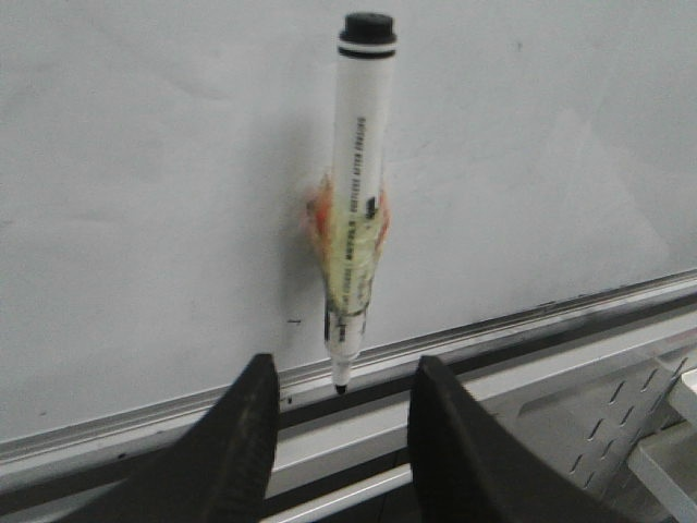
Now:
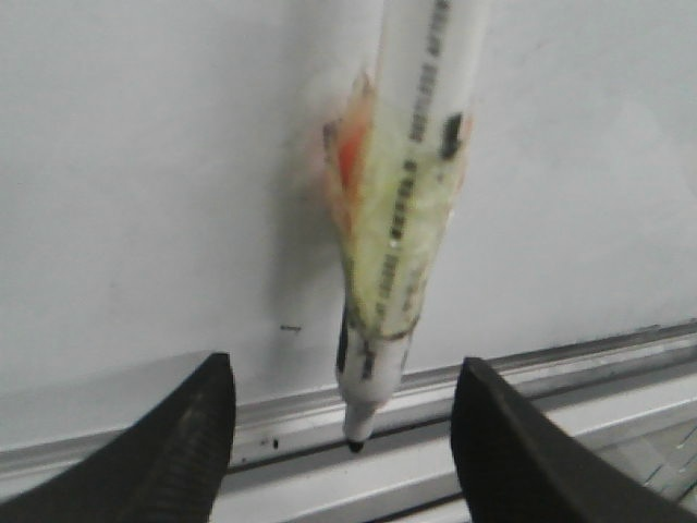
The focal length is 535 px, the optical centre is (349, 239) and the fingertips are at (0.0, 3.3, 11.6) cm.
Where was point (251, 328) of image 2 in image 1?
[270, 322]
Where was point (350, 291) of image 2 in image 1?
[328, 291]
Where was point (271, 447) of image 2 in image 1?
[287, 403]
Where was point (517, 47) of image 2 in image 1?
[411, 148]
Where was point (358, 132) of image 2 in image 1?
[325, 207]
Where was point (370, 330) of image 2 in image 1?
[341, 311]
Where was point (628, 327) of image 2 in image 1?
[530, 305]
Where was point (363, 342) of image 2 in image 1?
[337, 319]
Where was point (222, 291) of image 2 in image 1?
[253, 301]
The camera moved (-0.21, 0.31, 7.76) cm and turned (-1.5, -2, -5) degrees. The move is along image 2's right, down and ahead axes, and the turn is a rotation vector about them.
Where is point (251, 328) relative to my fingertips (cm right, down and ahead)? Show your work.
In image 1: (270, 322)
Lens distortion: small
With the camera's turn undone = (270, 322) rotated by (1.5, 2, 5) degrees = (283, 301)
Parallax in x = 283 - 251 = 32 px
Pixels from centre = 283 - 349 = -66 px
Depth = (focal length · move right - pixels from centre · move ahead) / parallax = (535 · (-0.21) - (-66) · 7.76) / 32 = (-112.35 - (-512.16)) / 32 = 399.81 / 32 = 12.5 cm
Right of the camera = (x - centre x) · depth / focal length = (251 - 349) · 12.5 / 535 = -2.3 cm
Down from the camera = (y - centre y) · depth / focal length = (328 - 239) · 12.5 / 535 = 2.1 cm
Offset = (right, down, depth) - fingertips = (-2.3, 2.1, 12.5) - (0.0, 3.3, 11.6) = (-2.3, -1.2, 0.9) cm
Would the fingertips close on that exact spot? maybe
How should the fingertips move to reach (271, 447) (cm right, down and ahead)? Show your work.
In image 1: (287, 403)
Lens distortion: small
With the camera's turn undone = (287, 403) rotated by (1.5, 2, 5) degrees = (293, 382)
Parallax in y = 382 - 447 = -65 px
Pixels from centre = 382 - 239 = 143 px
Depth = (focal length · move down - pixels from centre · move ahead) / parallax = (535 · 0.31 - 143 · 7.76) / (-65) = (165.85 - 1109.68) / (-65) = -943.83 / (-65) = 14.5 cm
Right of the camera = (x - centre x) · depth / focal length = (271 - 349) · 14.5 / 535 = -2.1 cm
Down from the camera = (y - centre y) · depth / focal length = (447 - 239) · 14.5 / 535 = 5.6 cm
Offset = (right, down, depth) - fingertips = (-2.1, 5.6, 14.5) - (0.0, 3.3, 11.6) = (-2.1, 2.3, 2.9) cm
Would the fingertips close on that exact spot? no
